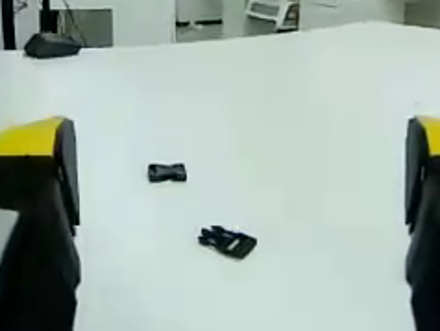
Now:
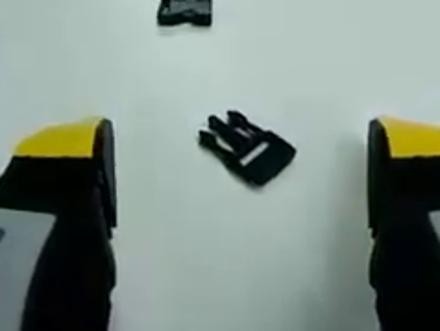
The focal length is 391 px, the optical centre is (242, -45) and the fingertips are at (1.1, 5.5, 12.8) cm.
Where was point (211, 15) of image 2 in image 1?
[186, 174]
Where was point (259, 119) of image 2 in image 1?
[233, 228]
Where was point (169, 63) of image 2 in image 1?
[160, 207]
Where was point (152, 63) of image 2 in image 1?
[144, 207]
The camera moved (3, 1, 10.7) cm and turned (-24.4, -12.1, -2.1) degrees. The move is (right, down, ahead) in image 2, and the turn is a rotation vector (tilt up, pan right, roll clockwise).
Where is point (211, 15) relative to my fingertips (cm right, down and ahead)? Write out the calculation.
Same point in image 1: (186, 174)
Lens distortion: too large to triangulate
Depth ≈ 19.6 cm
Right of the camera = (x - centre x) · depth / focal length = (211 - 242) · 19.6 / 391 = -1.6 cm
Down from the camera = (y - centre y) · depth / focal length = (15 - (-45)) · 19.6 / 391 = 3.0 cm
From the fingertips = (right, down, depth) - fingertips = (-1.6, 3.0, 19.6) - (1.1, 5.5, 12.8) = (-2.7, -2.5, 6.8) cm
Between the fingers? no
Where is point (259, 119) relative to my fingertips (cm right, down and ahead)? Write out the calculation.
Same point in image 1: (233, 228)
Lens distortion: too large to triangulate
Depth ≈ 13.9 cm
Right of the camera ≈ 0.7 cm
Down from the camera ≈ 6.2 cm
From the fingertips = (right, down, depth) - fingertips = (0.7, 6.2, 13.9) - (1.1, 5.5, 12.8) = (-0.4, 0.7, 1.1) cm
Between the fingers? maybe
